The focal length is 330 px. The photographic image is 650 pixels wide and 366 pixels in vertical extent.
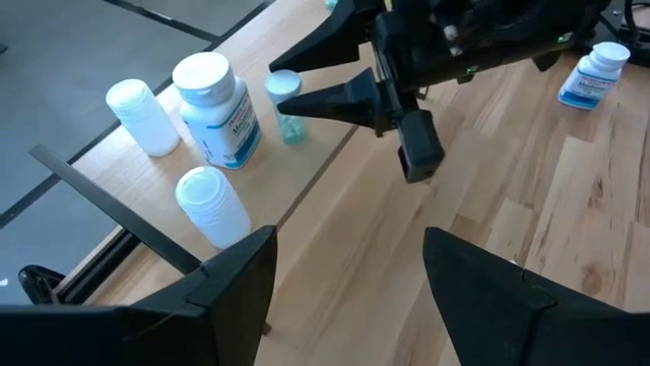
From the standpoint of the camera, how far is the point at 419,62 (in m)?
0.23

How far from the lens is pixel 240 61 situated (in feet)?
1.17

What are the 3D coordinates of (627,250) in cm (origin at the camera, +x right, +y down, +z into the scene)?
(33.7, 7.3, 36.6)

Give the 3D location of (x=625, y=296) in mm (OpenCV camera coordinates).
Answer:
(312, 116, 341)

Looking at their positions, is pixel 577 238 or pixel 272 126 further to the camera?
pixel 577 238

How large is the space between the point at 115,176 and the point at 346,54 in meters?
0.22

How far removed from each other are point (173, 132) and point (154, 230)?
98 mm

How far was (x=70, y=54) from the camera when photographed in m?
2.07

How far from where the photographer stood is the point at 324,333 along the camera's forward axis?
0.34m

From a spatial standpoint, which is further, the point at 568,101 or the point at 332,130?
the point at 568,101

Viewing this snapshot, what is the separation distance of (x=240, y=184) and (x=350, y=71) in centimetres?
16.9

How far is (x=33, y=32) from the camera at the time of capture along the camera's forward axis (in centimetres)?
223.0

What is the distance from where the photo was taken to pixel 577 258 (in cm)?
36.5

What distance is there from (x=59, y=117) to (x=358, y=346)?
2140 mm

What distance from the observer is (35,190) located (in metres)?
1.53

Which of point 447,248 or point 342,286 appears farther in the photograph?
point 342,286

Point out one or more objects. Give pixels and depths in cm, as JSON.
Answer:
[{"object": "shelf", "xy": [325, 153], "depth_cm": 28.2}, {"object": "white bottles", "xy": [208, 106], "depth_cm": 22.6}]

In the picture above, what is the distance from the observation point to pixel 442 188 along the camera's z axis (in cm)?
42.5
